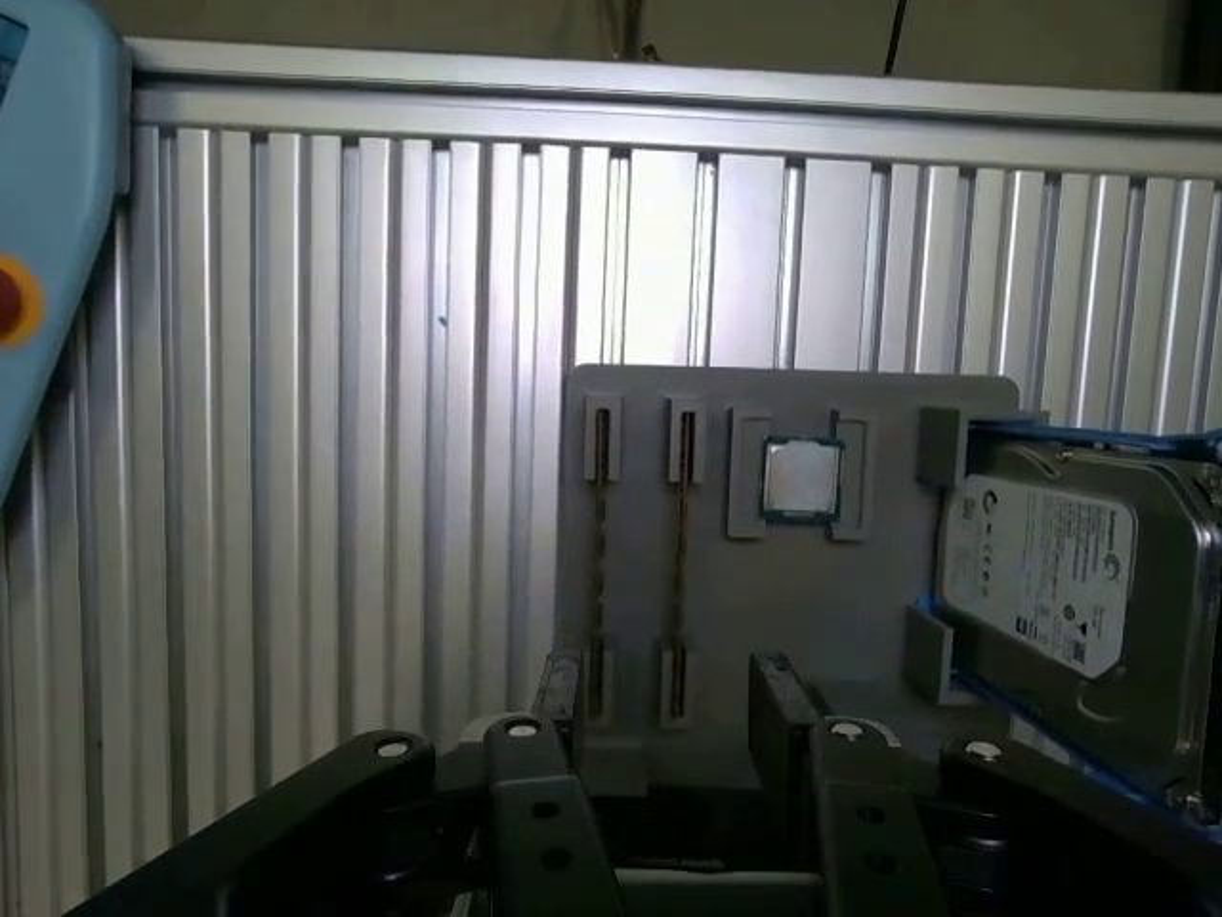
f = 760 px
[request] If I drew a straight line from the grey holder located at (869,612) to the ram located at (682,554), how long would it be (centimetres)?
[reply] ~9.2cm
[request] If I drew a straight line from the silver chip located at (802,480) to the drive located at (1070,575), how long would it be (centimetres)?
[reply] ~11.0cm
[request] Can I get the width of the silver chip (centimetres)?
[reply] ~3.4cm
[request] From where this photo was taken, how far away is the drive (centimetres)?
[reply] ~25.2cm
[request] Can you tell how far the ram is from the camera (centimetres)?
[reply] ~34.0cm
